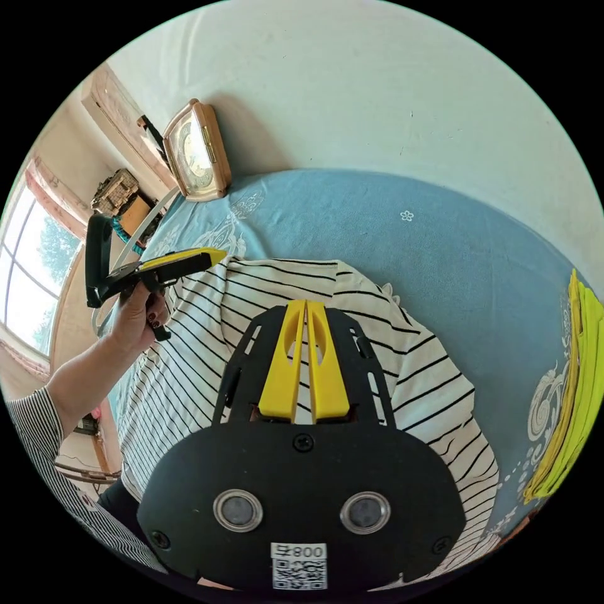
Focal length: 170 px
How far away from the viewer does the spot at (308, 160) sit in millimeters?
521 millimeters.
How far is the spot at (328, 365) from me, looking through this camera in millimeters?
75 millimeters.
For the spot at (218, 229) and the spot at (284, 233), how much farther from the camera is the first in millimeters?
133 millimeters.
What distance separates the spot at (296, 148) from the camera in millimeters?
494 millimeters.
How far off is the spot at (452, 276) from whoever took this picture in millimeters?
236 millimeters.
